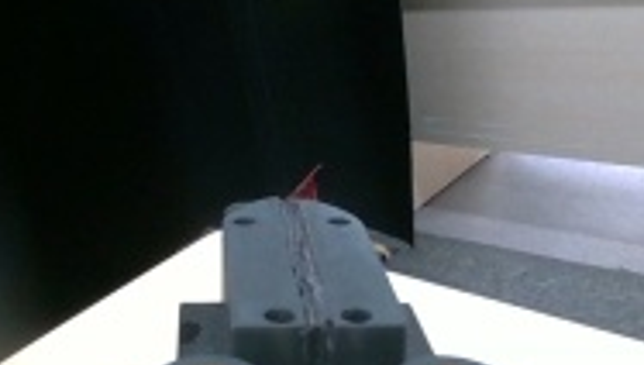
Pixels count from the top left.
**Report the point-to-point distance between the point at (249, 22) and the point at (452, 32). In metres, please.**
Close to 0.51 meters.

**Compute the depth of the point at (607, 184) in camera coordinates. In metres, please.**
2.22 meters from the camera.

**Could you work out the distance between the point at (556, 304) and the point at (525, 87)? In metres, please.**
That's roughly 0.50 meters.

